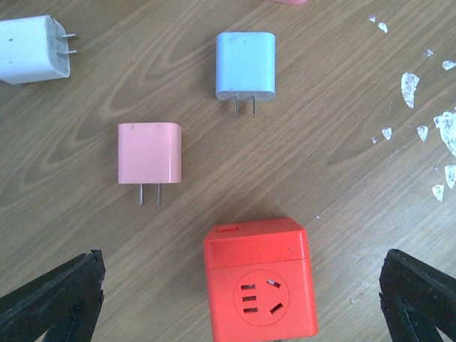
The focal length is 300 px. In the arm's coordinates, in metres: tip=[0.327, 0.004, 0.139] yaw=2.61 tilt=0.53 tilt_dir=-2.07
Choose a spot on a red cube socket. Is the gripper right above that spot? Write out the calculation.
Red cube socket: pixel (257, 261)
Spot straight below the gripper: (243, 236)
Offset right in the image ≈ 0.008 m
Offset up in the image ≈ -0.013 m
Image right, in the arm's axes = (cos(yaw), sin(yaw)) = (cos(2.61), sin(2.61)) = (-0.862, 0.507)
Image up, in the arm's axes = (-sin(yaw), cos(yaw)) = (-0.507, -0.862)
Move = offset right × image right + offset up × image up = 0.008 × (-0.862, 0.507) + (-0.013) × (-0.507, -0.862) = (0.000, 0.015) m
Goal = tip + move = (0.327, 0.004) + (0.000, 0.015) = (0.327, 0.019) m
Length of the move = √(0.000² + 0.015²) = 0.015 m
Lined up (within 0.02 m)? 0.015 < 0.02, so yes
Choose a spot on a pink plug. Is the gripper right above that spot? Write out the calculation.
Pink plug: pixel (150, 146)
Spot straight below the gripper: (243, 236)
Offset right in the image ≈ -0.063 m
Offset up in the image ≈ 0.056 m
Image right, in the arm's axes = (cos(yaw), sin(yaw)) = (cos(2.61), sin(2.61)) = (-0.862, 0.507)
Image up, in the arm's axes = (-sin(yaw), cos(yaw)) = (-0.507, -0.862)
Move = offset right × image right + offset up × image up = -0.063 × (-0.862, 0.507) + 0.056 × (-0.507, -0.862) = (0.026, -0.080) m
Goal = tip + move = (0.327, 0.004) + (0.026, -0.080) = (0.353, -0.076) m
Length of the move = √(0.026² + (-0.080)²) = 0.084 m
Lined up (within 0.02 m)? 0.084 ≥ 0.02, so no
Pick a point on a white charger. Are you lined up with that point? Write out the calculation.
White charger: pixel (34, 52)
Spot straight below the gripper: (243, 236)
Offset right in the image ≈ -0.146 m
Offset up in the image ≈ 0.124 m
Image right, in the arm's axes = (cos(yaw), sin(yaw)) = (cos(2.61), sin(2.61)) = (-0.862, 0.507)
Image up, in the arm's axes = (-sin(yaw), cos(yaw)) = (-0.507, -0.862)
Move = offset right × image right + offset up × image up = -0.146 × (-0.862, 0.507) + 0.124 × (-0.507, -0.862) = (0.063, -0.181) m
Goal = tip + move = (0.327, 0.004) + (0.063, -0.181) = (0.390, -0.177) m
Length of the move = √(0.063² + (-0.181)²) = 0.192 m
Lined up (within 0.02 m)? 0.192 ≥ 0.02, so no
